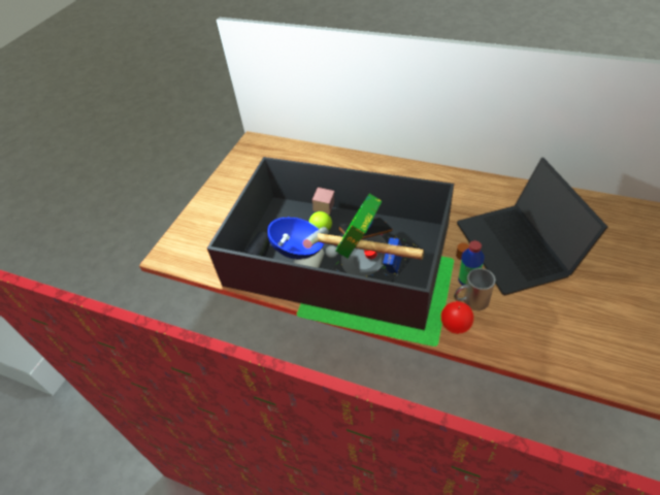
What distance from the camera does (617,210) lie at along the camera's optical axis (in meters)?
1.55

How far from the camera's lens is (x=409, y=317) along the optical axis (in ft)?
4.26

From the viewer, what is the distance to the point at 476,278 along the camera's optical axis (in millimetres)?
1355

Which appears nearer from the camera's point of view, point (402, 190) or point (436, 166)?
point (402, 190)

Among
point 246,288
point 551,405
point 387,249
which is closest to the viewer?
point 387,249

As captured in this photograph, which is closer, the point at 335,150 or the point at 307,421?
the point at 307,421

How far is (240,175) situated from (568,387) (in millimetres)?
1235

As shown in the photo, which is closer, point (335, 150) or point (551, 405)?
point (335, 150)

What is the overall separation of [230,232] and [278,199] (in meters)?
0.30

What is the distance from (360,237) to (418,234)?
0.36 m

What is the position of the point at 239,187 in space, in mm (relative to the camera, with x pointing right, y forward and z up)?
(-319, 1771, 213)

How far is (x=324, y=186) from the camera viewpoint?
5.249ft

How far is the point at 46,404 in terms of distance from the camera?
7.451 feet

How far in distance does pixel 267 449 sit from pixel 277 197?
84.6 centimetres

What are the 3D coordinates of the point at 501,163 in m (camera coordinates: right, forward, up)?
(0.571, 1.668, 0.279)

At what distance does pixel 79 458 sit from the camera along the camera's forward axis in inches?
82.48

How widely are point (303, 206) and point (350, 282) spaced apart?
485 mm

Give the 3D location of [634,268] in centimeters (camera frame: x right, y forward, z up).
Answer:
(85.1, 140.1, -5.9)

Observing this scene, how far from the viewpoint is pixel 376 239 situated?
4.773 ft

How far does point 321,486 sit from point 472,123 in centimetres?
115.0

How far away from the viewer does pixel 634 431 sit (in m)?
1.98

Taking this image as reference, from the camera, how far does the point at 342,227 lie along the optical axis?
144.8 centimetres

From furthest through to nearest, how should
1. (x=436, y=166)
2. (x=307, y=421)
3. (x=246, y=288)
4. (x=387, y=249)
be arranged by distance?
(x=436, y=166)
(x=246, y=288)
(x=387, y=249)
(x=307, y=421)
